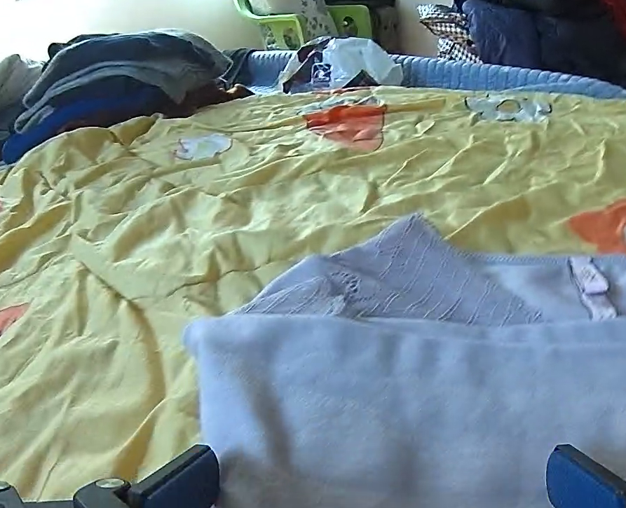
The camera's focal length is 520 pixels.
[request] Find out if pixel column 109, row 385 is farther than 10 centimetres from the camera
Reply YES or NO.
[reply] YES
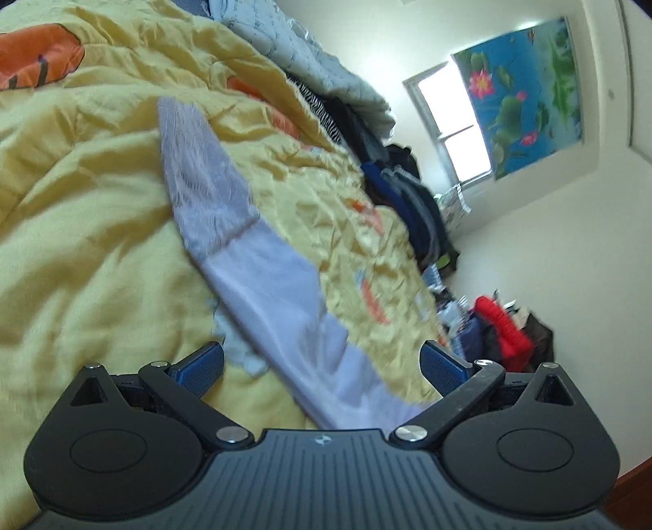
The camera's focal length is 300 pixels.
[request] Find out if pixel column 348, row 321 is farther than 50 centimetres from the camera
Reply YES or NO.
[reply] NO
